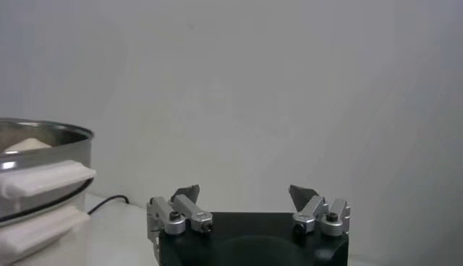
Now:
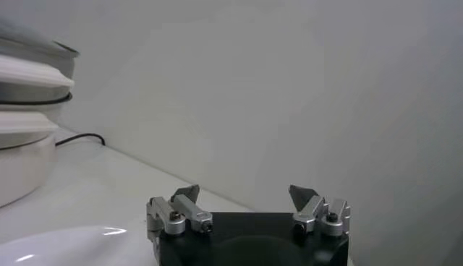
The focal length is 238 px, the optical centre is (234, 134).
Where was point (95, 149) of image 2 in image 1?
[120, 209]
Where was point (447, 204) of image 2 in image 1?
out of view
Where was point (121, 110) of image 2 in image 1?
[140, 167]
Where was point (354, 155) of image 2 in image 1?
[377, 168]
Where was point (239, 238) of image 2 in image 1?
on the gripper
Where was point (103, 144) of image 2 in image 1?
[127, 203]
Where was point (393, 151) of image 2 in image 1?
[417, 157]
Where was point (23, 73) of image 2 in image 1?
[53, 181]
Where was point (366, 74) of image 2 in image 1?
[370, 88]
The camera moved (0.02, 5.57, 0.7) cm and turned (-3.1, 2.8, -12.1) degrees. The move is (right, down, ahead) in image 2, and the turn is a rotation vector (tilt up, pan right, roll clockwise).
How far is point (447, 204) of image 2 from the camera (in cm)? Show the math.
Match in image 1: out of view, so can't triangulate
Depth by eye ≈ 44.5 cm
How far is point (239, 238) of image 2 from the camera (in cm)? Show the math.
Match in image 1: it moves with the camera, so can't triangulate
Depth by eye ≈ 13.9 cm
